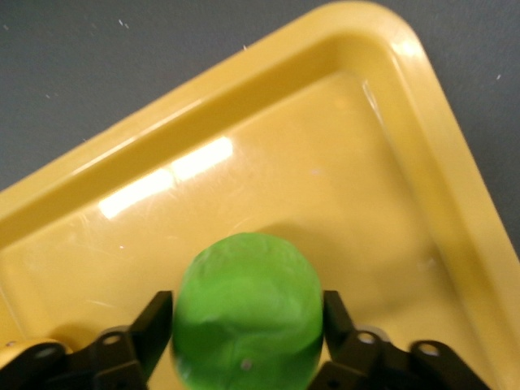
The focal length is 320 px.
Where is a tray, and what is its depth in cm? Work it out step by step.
Pixel: (320, 140)
Edges: (53, 162), (490, 201)
Apparent size = sqrt((490 - 53)**2 + (201 - 162)**2) = 439 px
Physical size ~ 22.8 cm
Depth = focal length * physical size / apparent size = 320 * 22.8 / 439 = 16.6 cm
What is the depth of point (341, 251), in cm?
18.0
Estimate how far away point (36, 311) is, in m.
0.218
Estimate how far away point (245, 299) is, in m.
0.118
